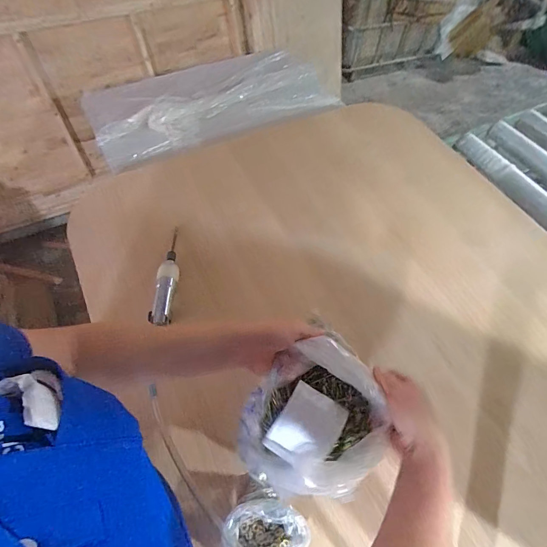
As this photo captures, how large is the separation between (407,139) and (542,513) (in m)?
0.887

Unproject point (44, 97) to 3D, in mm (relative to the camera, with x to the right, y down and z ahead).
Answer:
(-860, -662, 1231)

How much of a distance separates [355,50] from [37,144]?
206.9cm

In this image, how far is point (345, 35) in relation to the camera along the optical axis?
214.5 centimetres

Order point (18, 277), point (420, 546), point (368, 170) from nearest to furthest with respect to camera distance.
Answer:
point (420, 546)
point (368, 170)
point (18, 277)

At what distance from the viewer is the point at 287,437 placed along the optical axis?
426mm

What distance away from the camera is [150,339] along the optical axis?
1.338ft

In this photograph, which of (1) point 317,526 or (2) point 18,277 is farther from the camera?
(2) point 18,277

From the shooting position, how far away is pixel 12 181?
4.278 feet

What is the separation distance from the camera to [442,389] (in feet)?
1.926

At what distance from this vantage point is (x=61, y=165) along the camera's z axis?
1311 mm

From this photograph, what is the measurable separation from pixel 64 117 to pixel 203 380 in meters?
1.369

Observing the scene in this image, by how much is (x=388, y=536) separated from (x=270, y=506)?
21.1 centimetres

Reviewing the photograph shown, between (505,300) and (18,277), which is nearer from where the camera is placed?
(505,300)

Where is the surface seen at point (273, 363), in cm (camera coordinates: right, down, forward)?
(0.0, 11.8, 42.9)

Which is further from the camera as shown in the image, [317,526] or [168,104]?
[168,104]

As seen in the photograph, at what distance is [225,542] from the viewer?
0.433 m

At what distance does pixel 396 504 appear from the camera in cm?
31.6

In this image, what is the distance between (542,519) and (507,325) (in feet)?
1.062

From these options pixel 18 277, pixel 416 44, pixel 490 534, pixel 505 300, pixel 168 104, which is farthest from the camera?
pixel 416 44

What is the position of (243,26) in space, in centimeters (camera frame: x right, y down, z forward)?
(-14.8, -124.1, 164.7)

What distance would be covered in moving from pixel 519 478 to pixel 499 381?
0.501 feet

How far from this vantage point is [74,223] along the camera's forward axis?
4.841 ft
